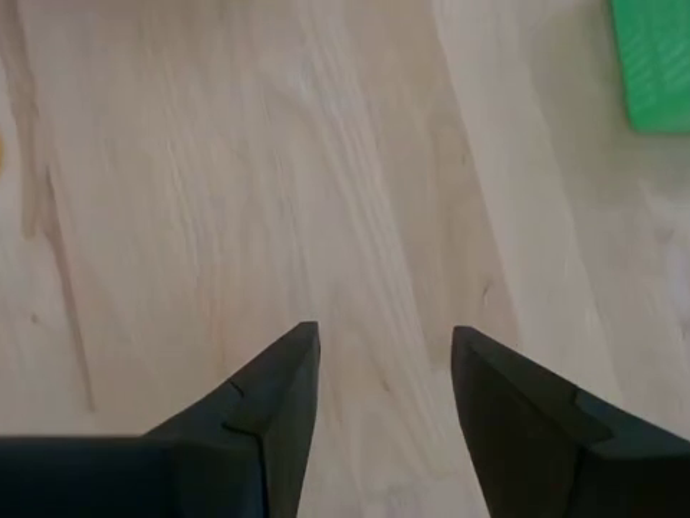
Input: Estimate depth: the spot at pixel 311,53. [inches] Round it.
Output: 9 inches
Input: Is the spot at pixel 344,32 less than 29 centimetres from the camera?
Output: yes
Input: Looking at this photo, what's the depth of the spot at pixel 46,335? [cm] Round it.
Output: 18 centimetres
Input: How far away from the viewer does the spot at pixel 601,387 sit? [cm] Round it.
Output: 23 centimetres
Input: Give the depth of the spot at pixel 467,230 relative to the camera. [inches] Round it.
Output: 9 inches
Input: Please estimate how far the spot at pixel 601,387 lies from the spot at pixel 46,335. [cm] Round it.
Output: 25 centimetres
